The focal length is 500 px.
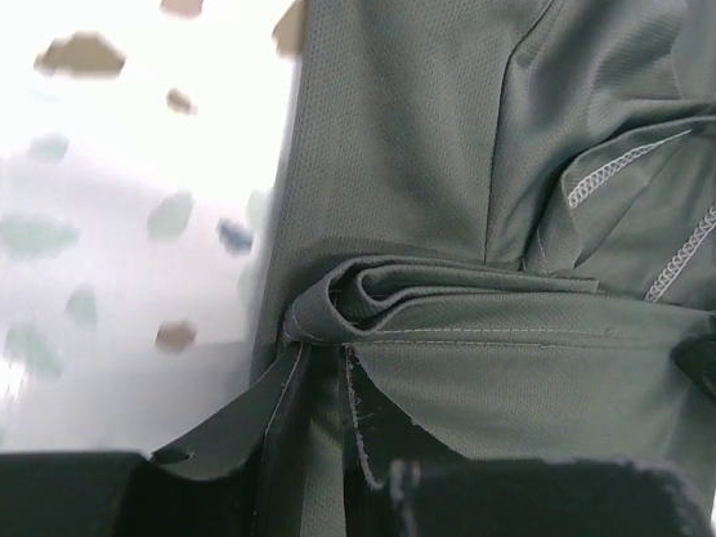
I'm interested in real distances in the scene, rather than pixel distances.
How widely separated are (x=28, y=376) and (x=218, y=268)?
0.05m

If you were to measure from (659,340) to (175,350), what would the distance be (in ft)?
0.64

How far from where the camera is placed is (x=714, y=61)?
0.21 metres

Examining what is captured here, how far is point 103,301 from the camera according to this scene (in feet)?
0.42

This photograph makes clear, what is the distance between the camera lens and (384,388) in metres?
0.16

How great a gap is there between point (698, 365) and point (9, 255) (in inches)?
9.79

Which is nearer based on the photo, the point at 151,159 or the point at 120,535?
the point at 120,535

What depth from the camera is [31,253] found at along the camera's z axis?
120 mm

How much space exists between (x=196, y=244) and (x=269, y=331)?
33 millimetres

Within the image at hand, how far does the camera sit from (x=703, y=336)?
8.84 inches

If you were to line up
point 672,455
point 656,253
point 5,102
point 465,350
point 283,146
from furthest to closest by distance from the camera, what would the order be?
point 672,455 → point 656,253 → point 465,350 → point 283,146 → point 5,102

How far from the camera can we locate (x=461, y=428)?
17.6 centimetres

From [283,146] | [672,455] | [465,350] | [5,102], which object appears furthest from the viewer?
[672,455]

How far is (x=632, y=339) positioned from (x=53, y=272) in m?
0.21

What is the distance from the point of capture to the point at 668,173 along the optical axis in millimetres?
205

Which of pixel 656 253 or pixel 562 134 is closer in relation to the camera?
pixel 562 134

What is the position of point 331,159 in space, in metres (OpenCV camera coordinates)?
(-0.008, -0.032, 0.147)

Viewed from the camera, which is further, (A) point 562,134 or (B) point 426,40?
(A) point 562,134

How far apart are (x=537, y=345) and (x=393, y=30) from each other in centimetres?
11.8

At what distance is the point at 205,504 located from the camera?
0.04m

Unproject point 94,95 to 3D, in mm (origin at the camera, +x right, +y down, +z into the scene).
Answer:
(-64, -42, 121)

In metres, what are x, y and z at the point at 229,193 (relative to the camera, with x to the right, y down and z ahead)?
(-0.035, -0.021, 0.138)

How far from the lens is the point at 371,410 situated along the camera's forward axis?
94 mm
